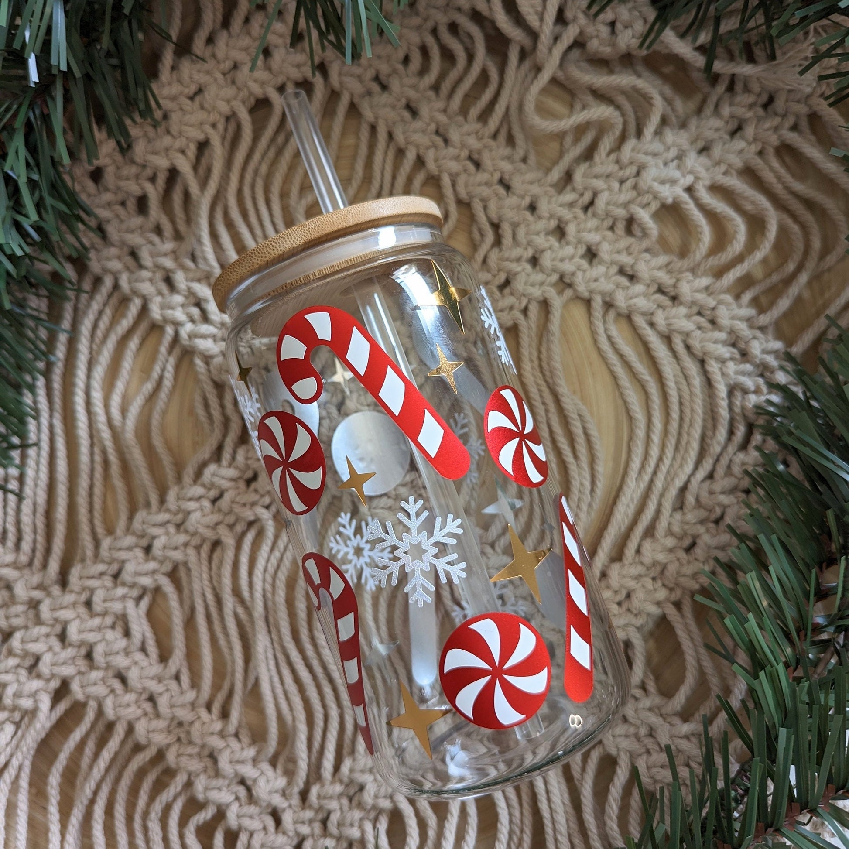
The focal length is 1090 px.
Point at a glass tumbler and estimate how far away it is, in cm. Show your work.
Position in the image: (418, 498)
Endpoints: (316, 218), (519, 778)
Size in the image = sqrt((519 - 316)^2 + (778 - 218)^2) = 596 px
Real size: about 14.3 cm
Distance = focal length * real size / size in the image = 1090 * 14.3 / 596 = 26.2 cm
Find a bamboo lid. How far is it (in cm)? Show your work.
Position in the image: (324, 234)
Endpoints: (212, 285), (431, 200)
Size in the image = sqrt((431 - 212)^2 + (285 - 200)^2) = 235 px
Real size: about 5.4 cm
Distance = focal length * real size / size in the image = 1090 * 5.4 / 235 = 25.0 cm
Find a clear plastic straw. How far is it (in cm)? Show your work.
Position in the image: (313, 151)
Endpoints: (291, 91), (336, 209)
Size in the image = sqrt((336 - 291)^2 + (209 - 91)^2) = 126 px
Real size: about 3.3 cm
Distance = focal length * real size / size in the image = 1090 * 3.3 / 126 = 28.5 cm
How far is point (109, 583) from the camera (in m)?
0.306
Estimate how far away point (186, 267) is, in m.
0.307
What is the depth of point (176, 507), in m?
0.307
